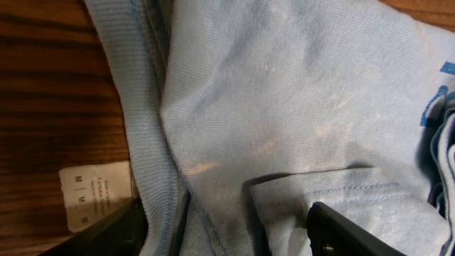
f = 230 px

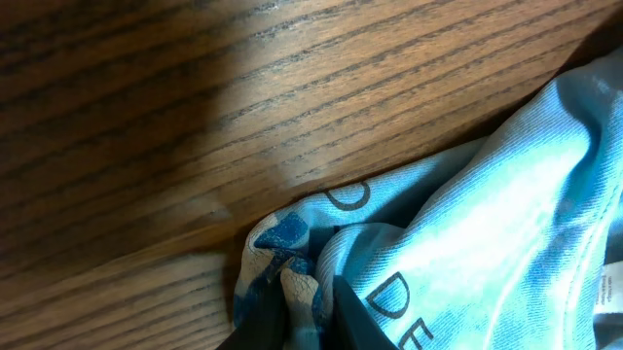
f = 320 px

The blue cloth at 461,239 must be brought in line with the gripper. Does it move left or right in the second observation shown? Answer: left
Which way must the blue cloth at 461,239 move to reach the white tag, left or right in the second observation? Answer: right
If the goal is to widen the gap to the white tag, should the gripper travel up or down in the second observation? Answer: up
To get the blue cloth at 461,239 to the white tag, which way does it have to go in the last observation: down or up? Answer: down
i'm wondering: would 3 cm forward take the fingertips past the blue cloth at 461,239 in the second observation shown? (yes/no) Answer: Yes
